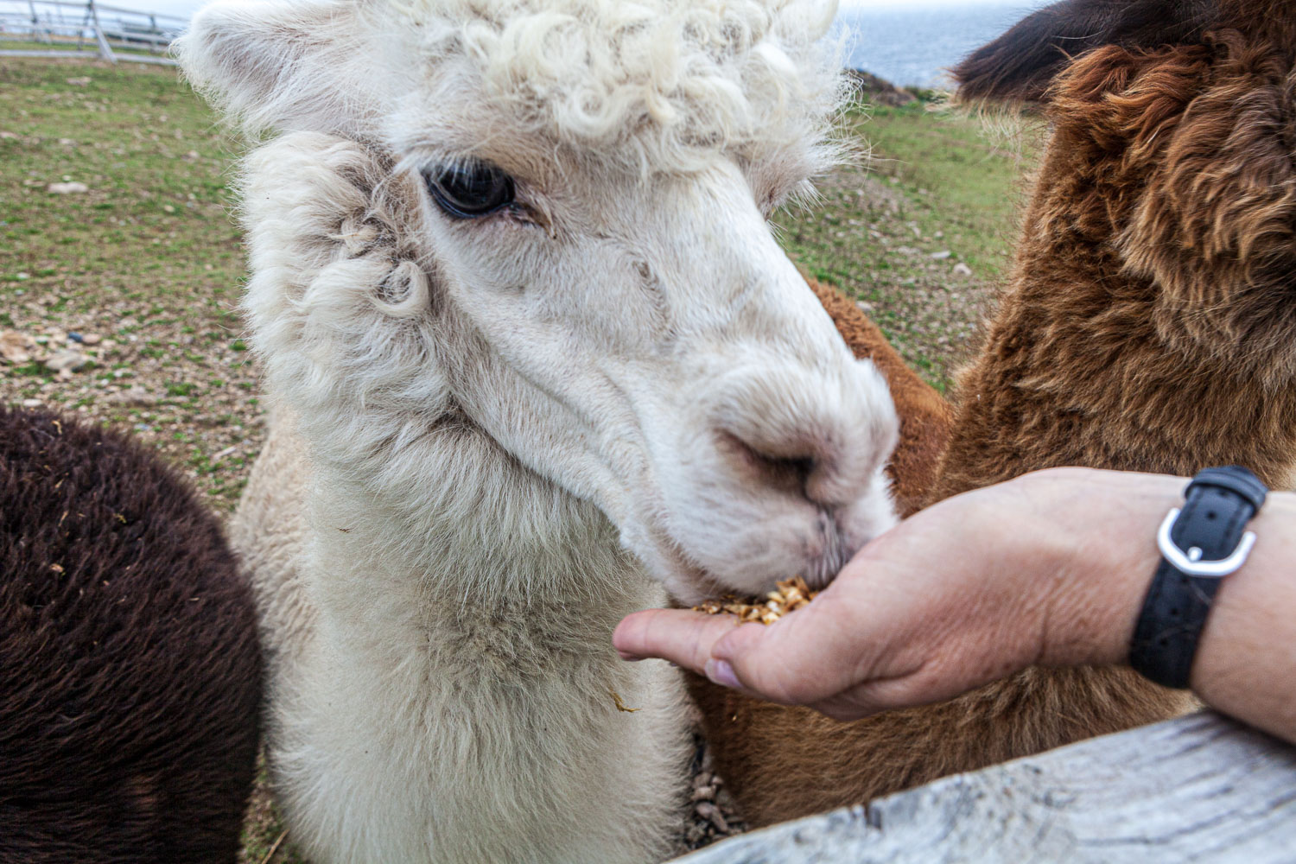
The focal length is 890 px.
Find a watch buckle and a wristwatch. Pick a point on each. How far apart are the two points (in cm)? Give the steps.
Watch buckle: pixel (1195, 553), depth ≈ 23.9 cm
Wristwatch: pixel (1192, 568), depth ≈ 23.7 cm
Offset in the image plane ≈ 0.4 cm
Depth offset = 23.9 - 23.7 = 0.2 cm
Straight-line distance = sqrt(offset in the image plane^2 + depth offset^2) = sqrt(0.4^2 + 0.2^2) = 0.4 cm
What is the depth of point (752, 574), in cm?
29.3
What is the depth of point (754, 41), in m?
0.338
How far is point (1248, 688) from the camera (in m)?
0.226
